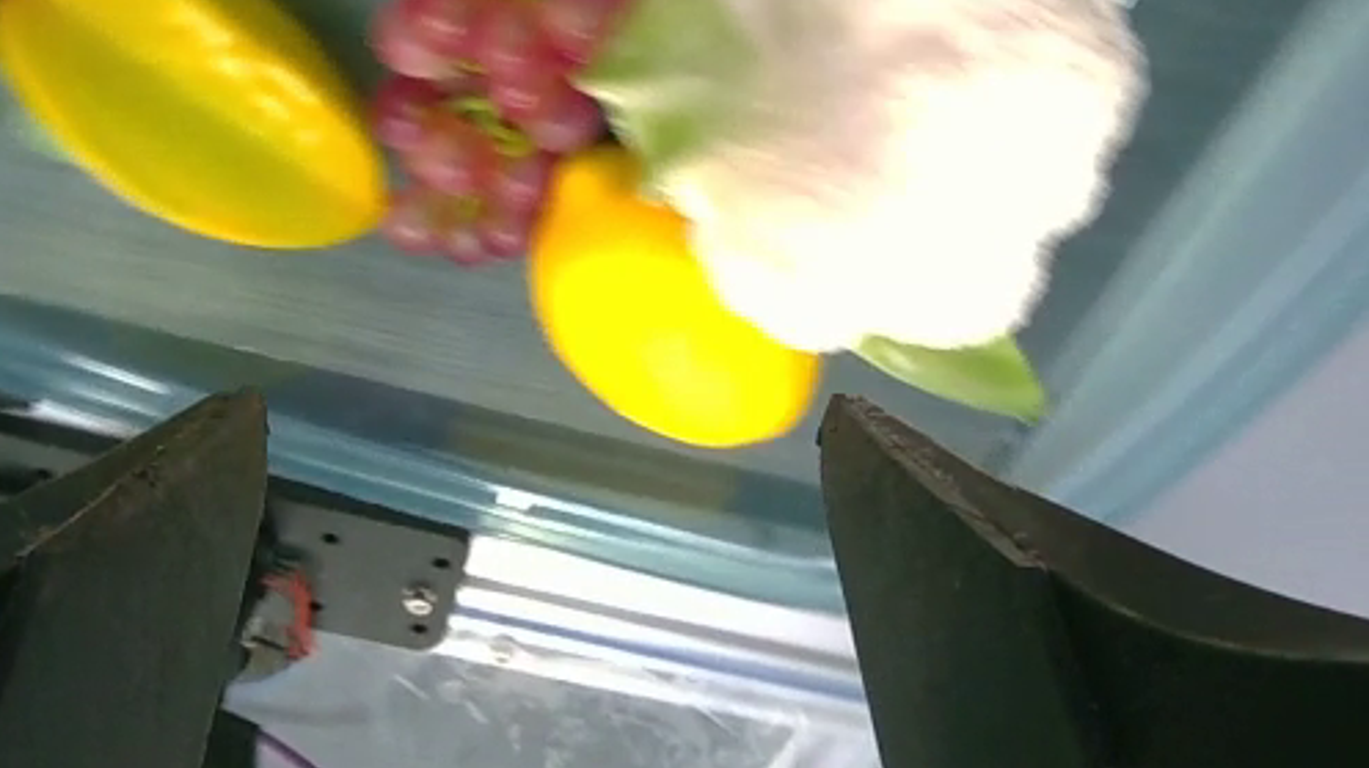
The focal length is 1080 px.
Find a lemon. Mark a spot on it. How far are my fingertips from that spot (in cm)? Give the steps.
Where the fingertips would meet: pixel (537, 413), depth: about 14.9 cm
Lemon: pixel (651, 309), depth: about 24.7 cm
Ahead = object depth - fingertip depth = 24.7 - 14.9 = 9.8 cm
Right of the fingertips: about 2.4 cm
Down from the fingertips: about -1.2 cm
Distance = sqrt(ahead^2 + right^2 + down^2) = sqrt(9.8^2 + 2.4^2 + (-1.2)^2) = 10.2 cm
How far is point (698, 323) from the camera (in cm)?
24.6
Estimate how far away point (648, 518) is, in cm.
38.0
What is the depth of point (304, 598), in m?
0.408
